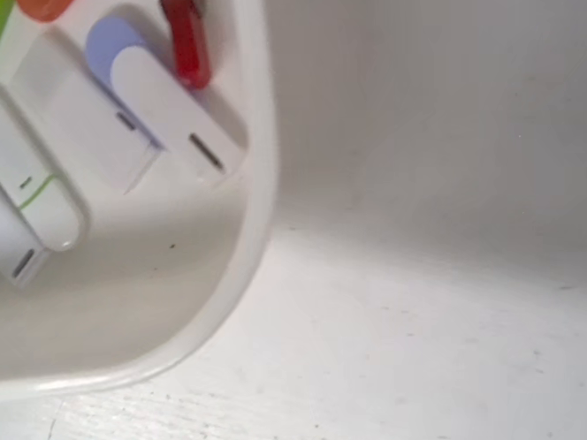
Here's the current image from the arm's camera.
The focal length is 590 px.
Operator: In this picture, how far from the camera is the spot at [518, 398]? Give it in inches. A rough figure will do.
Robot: Roughly 7 inches.
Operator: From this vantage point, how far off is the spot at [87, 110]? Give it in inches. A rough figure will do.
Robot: Around 7 inches.
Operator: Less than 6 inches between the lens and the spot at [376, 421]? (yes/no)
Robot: no
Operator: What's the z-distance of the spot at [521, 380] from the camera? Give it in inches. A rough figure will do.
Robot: About 7 inches from the camera.
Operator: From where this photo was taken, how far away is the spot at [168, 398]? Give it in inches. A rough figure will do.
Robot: The depth is 8 inches.
